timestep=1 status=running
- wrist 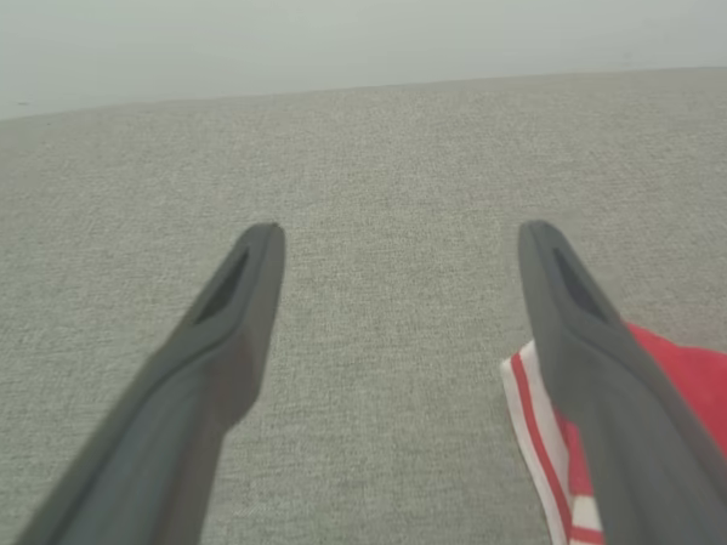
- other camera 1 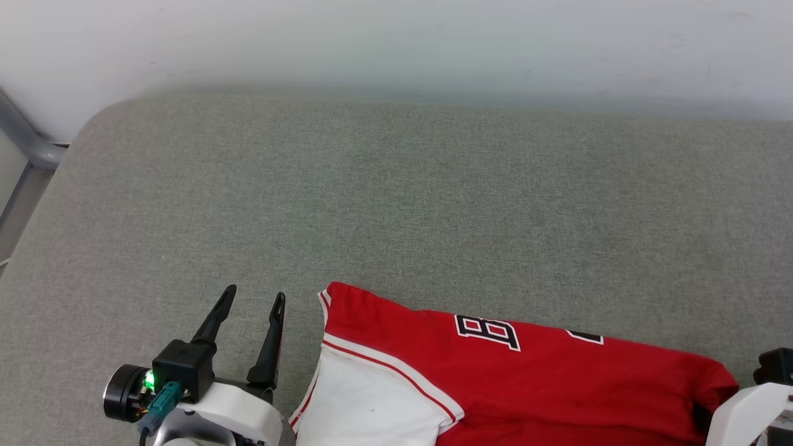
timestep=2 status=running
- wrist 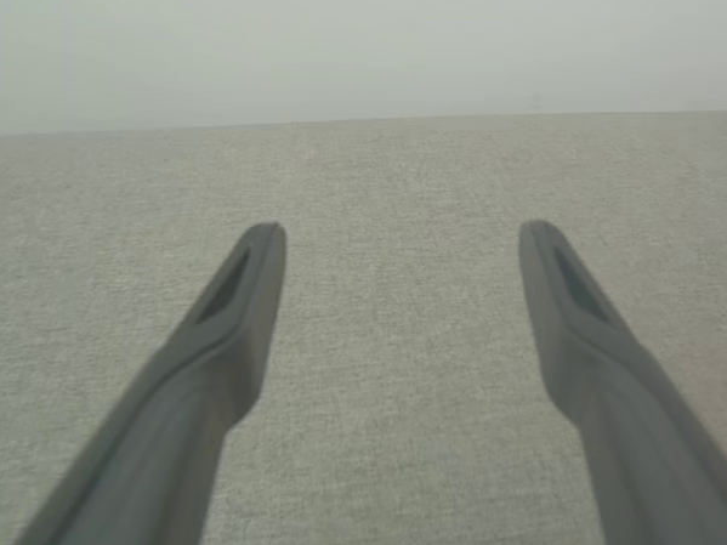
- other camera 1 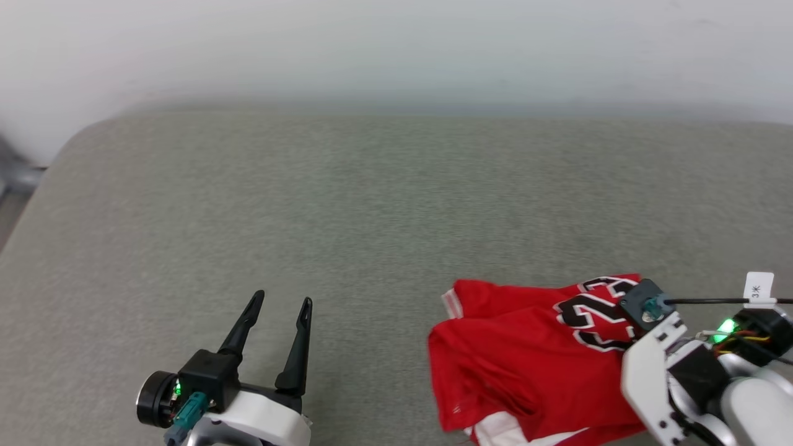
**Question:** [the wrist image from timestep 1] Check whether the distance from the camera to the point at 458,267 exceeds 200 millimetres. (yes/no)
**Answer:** Yes.

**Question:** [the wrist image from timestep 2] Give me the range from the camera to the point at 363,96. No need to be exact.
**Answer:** 609 millimetres.

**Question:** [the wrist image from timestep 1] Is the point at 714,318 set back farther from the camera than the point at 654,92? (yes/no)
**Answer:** No.

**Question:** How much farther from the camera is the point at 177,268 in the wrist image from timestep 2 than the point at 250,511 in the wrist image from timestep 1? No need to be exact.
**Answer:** 95 millimetres.

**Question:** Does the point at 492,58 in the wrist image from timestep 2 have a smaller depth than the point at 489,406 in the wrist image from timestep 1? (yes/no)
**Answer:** No.

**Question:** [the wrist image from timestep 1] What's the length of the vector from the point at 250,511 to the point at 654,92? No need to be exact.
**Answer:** 377 millimetres.

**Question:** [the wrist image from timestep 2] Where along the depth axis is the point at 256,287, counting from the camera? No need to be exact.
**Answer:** 91 millimetres.

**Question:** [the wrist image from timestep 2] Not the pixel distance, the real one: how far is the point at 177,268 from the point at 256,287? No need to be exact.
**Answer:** 219 millimetres.

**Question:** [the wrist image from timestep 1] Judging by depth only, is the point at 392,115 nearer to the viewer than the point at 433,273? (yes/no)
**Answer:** No.

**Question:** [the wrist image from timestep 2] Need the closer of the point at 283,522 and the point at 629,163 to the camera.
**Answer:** The point at 283,522.

